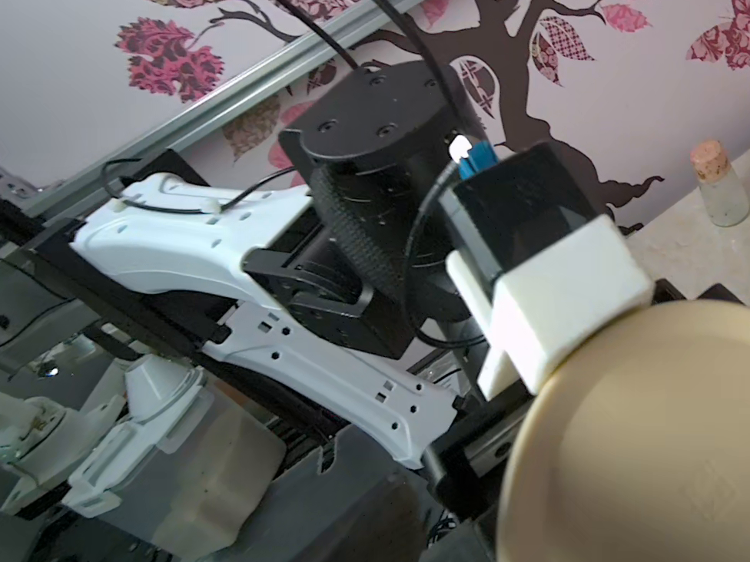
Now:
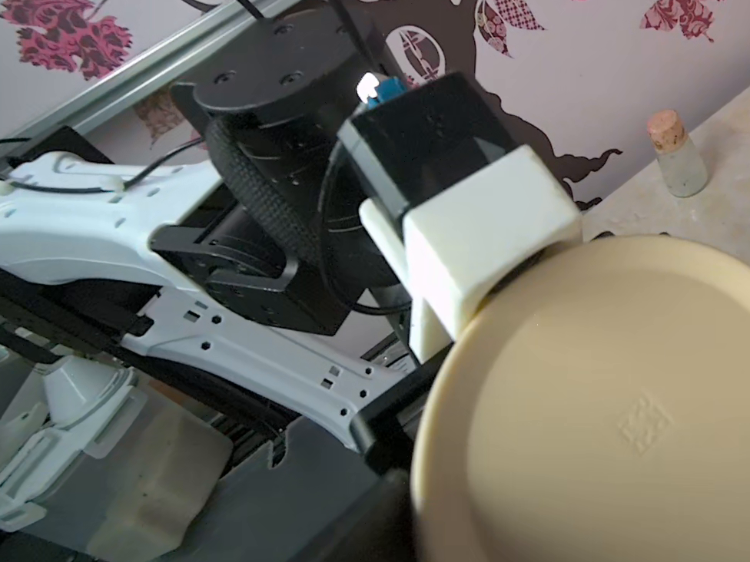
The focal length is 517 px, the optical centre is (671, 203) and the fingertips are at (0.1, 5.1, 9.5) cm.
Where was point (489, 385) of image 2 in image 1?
[567, 443]
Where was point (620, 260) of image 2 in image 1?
[688, 326]
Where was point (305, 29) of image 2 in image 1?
[397, 82]
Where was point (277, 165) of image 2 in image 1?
[369, 207]
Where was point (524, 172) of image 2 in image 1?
[604, 241]
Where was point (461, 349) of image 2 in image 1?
[541, 407]
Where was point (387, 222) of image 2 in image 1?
[476, 279]
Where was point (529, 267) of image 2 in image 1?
[604, 330]
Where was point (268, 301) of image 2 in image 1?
[343, 324]
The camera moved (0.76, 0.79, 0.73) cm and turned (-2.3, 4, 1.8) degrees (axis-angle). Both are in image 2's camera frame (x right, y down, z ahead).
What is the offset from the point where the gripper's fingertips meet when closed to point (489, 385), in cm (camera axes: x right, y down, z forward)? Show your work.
Match in image 1: (567, 443)
Lens distortion: small
Without the rotation = (567, 443) rotated by (2.3, -4, -1.8) degrees = (538, 425)
Disparity in x = 538 − 489 = 49 px
Pixels from centre = 538 − 671 = -133 px
Depth = (focal length × move right − pixels from centre × move ahead) ÷ disparity = (517 × 0.76 − (-133) × 0.73) ÷ 49 = (392.92 − (-97.09)) ÷ 49 = 490.01 ÷ 49 = 10.0 cm
Right of the camera ≈ -3.5 cm
Down from the camera ≈ 3.3 cm
From the fingertips = (right, down, depth) − fingertips = (-3.5, 3.3, 10.0) − (0.1, 5.1, 9.5) = (-3.6, -1.8, 0.5) cm
Would the fingertips close on that exact spot? maybe
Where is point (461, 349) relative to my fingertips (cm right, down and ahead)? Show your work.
Match in image 1: (541, 407)
Lens distortion: small
Without the rotation = (541, 407) rotated by (2.3, -4, -1.8) degrees = (510, 392)
Disparity in x = 510 − 461 = 49 px
Pixels from centre = 510 − 671 = -161 px
Depth = (focal length × move right − pixels from centre × move ahead) ÷ disparity = (517 × 0.76 − (-161) × 0.73) ÷ 49 = (392.92 − (-117.53)) ÷ 49 = 510.45 ÷ 49 = 10.4 cm
Right of the camera ≈ -4.2 cm
Down from the camera ≈ 2.7 cm
From the fingertips = (right, down, depth) − fingertips = (-4.2, 2.7, 10.4) − (0.1, 5.1, 9.5) = (-4.3, -2.4, 0.9) cm
Would the fingertips close on that exact spot? no
